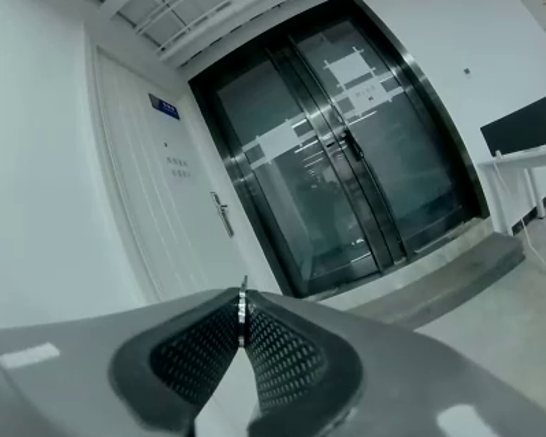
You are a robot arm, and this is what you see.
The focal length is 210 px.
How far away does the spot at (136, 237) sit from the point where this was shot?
0.609 metres.

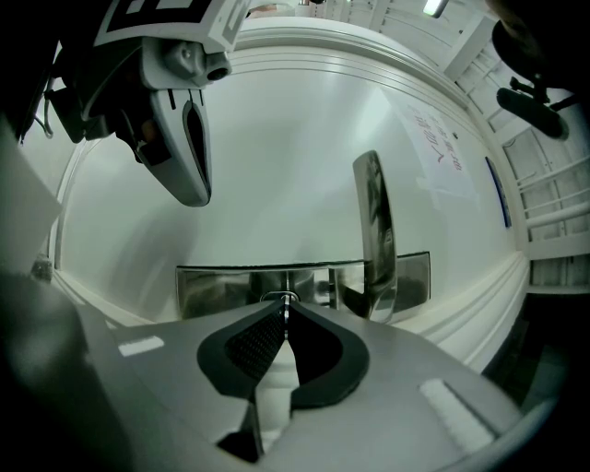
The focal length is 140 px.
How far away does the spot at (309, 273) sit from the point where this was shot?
0.135 metres.

